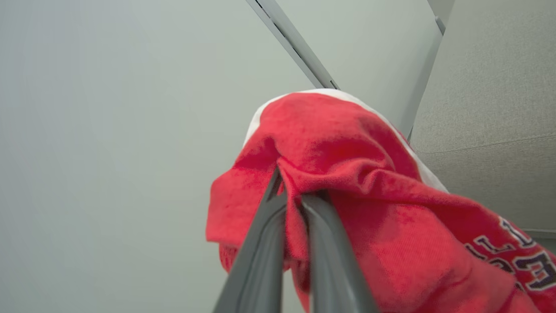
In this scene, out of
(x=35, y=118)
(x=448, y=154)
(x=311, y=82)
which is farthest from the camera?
(x=311, y=82)

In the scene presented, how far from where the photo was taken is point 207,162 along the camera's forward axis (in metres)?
0.534

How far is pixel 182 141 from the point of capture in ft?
1.670

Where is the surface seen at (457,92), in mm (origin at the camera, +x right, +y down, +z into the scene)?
(401, -142, 514)

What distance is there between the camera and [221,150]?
55.4 cm

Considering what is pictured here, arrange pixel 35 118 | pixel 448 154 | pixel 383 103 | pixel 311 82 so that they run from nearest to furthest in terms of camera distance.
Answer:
1. pixel 35 118
2. pixel 448 154
3. pixel 311 82
4. pixel 383 103

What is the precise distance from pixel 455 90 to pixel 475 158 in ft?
0.603

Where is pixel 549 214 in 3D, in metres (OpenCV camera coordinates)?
(0.487, 0.104, 0.391)

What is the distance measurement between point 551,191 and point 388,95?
2.122ft

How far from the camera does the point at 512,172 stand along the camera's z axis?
1.277 feet

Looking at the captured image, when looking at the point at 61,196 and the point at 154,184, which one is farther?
the point at 154,184

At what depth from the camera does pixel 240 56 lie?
1.987ft

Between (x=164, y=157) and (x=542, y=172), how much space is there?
0.664 m

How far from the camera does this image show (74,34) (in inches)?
16.08

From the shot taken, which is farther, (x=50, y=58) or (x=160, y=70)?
(x=160, y=70)

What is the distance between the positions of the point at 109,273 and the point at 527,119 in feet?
2.472

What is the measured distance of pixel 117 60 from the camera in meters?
0.449

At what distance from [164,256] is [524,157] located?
2.168 feet

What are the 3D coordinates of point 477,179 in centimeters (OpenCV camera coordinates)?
(38.1, 4.3, 43.8)

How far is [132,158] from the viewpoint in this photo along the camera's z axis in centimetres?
45.4

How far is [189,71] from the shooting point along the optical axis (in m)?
0.528

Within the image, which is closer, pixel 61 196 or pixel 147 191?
pixel 61 196

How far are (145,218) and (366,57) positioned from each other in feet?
2.820
